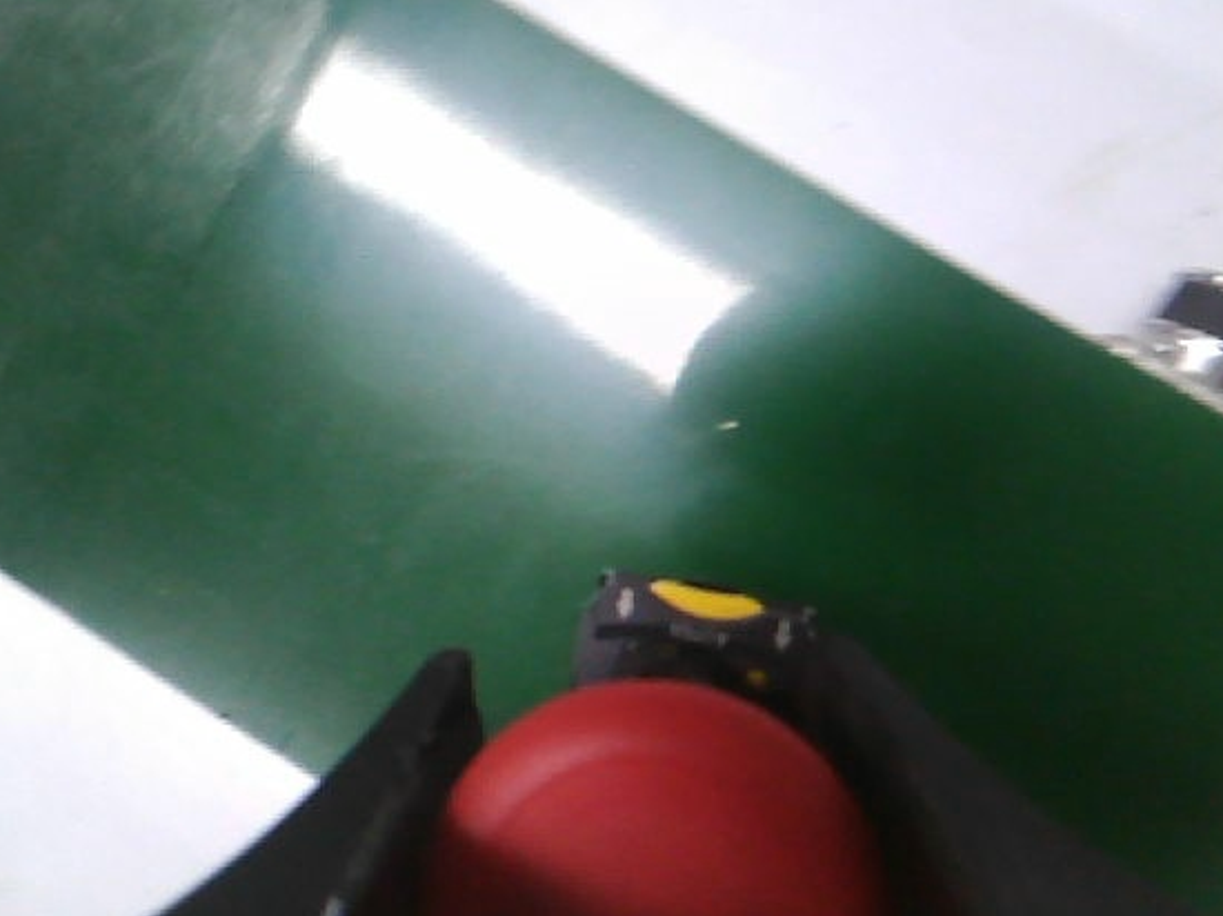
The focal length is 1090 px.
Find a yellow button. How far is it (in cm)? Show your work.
Location: (708, 603)
Opposite edges: (653, 592), (760, 614)
Apparent size = √((760 - 653)² + (614 - 592)²) = 109 px
Physical size ≈ 1.1 cm
Distance from the camera = focal length × physical size / apparent size = 1090 × 1.1 / 109 = 11.0 cm
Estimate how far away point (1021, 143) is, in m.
0.257
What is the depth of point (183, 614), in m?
0.217
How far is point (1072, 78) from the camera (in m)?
0.255
